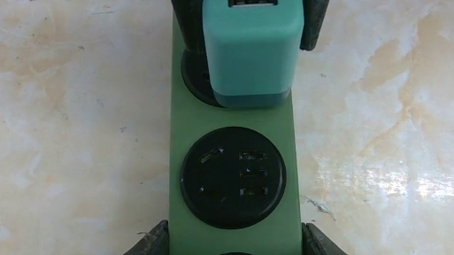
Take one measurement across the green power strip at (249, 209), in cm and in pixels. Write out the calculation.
True size ≈ 4.4 cm
Edges: (169, 209), (298, 209)
Size in pixels = 298 - 169 = 129 px
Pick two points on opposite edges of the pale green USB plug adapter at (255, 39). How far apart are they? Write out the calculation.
True size ≈ 2.4 cm
Edges: (204, 39), (300, 39)
Size in pixels = 300 - 204 = 96 px
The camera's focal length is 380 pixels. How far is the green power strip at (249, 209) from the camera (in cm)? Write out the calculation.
Depth = focal length * true size / size in pixels = 380 * 4.4 / 129 = 13.0 cm
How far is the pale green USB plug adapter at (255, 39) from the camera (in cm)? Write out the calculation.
Depth = focal length * true size / size in pixels = 380 * 2.4 / 96 = 9.5 cm
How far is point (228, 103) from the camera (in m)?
0.130
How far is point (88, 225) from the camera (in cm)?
16.3
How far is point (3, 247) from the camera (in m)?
0.162
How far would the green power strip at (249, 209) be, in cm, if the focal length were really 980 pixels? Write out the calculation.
Depth = focal length * true size / size in pixels = 980 * 4.4 / 129 = 33.4 cm
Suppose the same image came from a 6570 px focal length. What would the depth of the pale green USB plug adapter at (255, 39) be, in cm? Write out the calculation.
Depth = focal length * true size / size in pixels = 6570 * 2.4 / 96 = 164.2 cm
